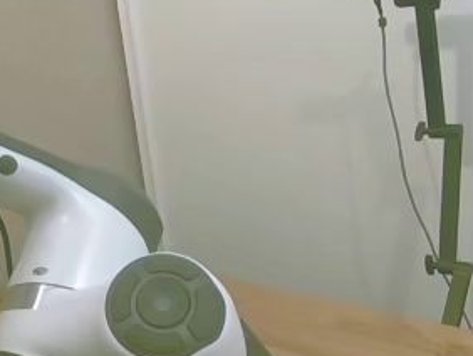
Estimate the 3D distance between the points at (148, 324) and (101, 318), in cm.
3.1
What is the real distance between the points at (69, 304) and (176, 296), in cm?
7.3
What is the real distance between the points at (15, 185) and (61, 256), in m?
0.060
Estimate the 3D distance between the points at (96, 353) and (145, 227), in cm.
11.7
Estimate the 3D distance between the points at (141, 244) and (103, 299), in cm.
9.5
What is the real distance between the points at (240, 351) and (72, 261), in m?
0.128
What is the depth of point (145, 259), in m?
0.405
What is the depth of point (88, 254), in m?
0.453
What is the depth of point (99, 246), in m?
0.458
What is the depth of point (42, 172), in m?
0.466
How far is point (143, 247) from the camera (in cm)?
48.5
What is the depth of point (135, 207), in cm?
48.7
